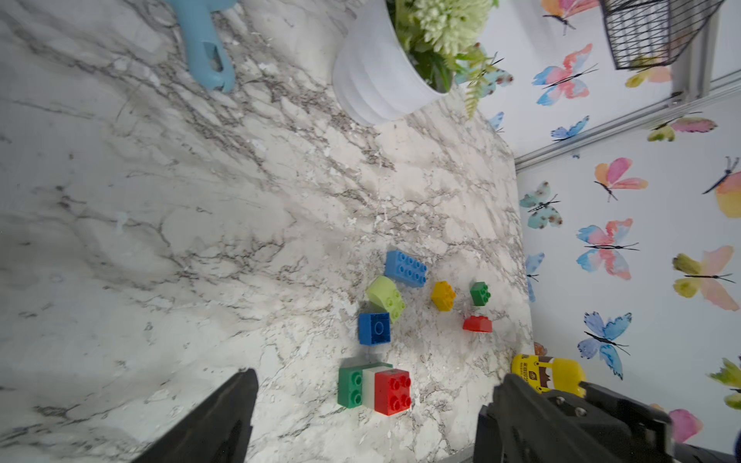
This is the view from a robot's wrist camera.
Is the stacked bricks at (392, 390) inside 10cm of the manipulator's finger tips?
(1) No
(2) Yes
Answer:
(1)
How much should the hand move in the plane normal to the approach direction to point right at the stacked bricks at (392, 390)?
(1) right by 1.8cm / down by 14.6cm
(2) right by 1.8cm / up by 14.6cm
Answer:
(1)
